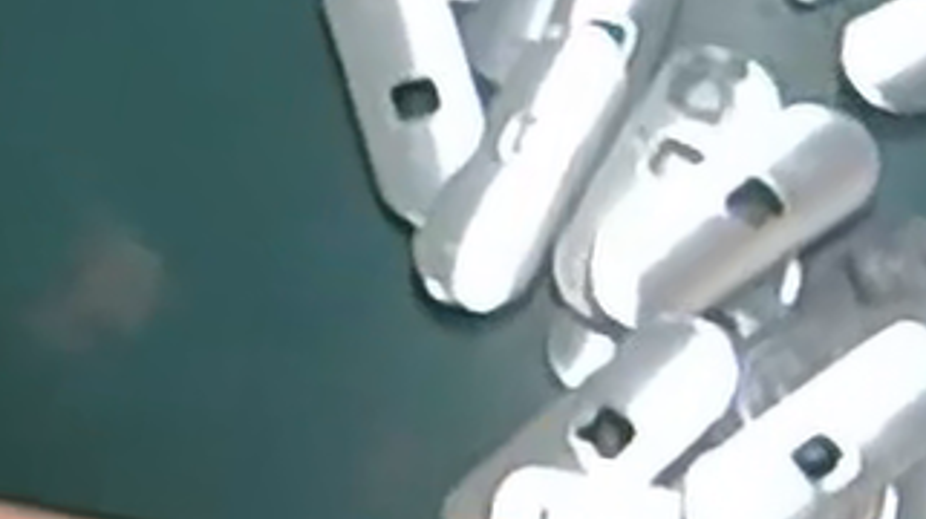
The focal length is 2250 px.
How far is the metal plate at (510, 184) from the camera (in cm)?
34.7
